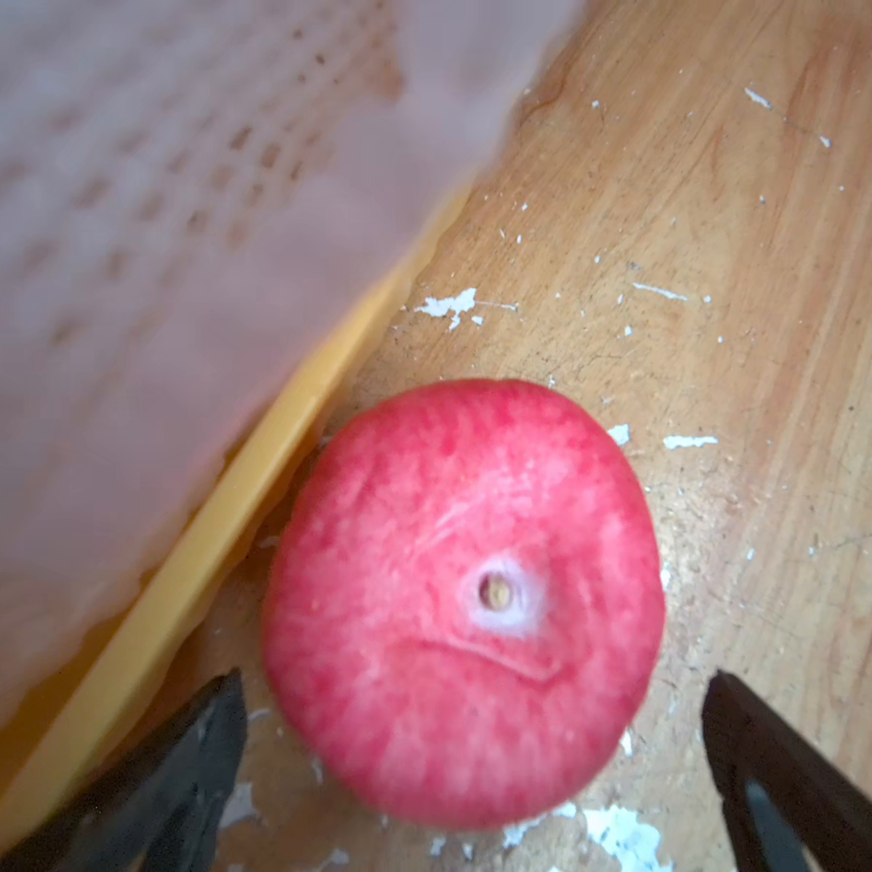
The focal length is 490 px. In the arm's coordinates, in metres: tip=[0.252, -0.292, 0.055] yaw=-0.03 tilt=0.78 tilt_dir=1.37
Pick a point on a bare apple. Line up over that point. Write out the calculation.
Bare apple: pixel (460, 603)
Going straight down, the gripper lands at: (474, 698)
Offset right in the picture: about -0.006 m
Offset up in the picture: about 0.017 m
Picture right, in the arm's axes = (cos(yaw), sin(yaw)) = (cos(-0.03), sin(-0.03)) = (1.000, -0.030)
Picture up, in the arm's axes = (-sin(yaw), cos(yaw)) = (0.030, 1.000)
Move = offset right * picture right + offset up * picture up = -0.006 * (1.000, -0.030) + 0.017 * (0.030, 1.000) = (-0.005, 0.017) m
Target = tip + move = (0.252, -0.292) + (-0.005, 0.017) = (0.247, -0.275) m
Length of the move = sqrt((-0.005)^2 + 0.017^2) = 0.018 m
Lined up before the move (within 0.02 m)? 0.018 < 0.02, so yes
